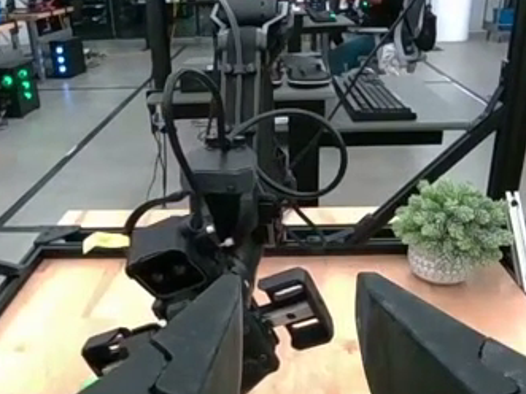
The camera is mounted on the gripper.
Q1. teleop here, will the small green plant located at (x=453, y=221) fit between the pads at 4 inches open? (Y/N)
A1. N

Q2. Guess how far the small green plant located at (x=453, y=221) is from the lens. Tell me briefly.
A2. Close to 26.4 inches.

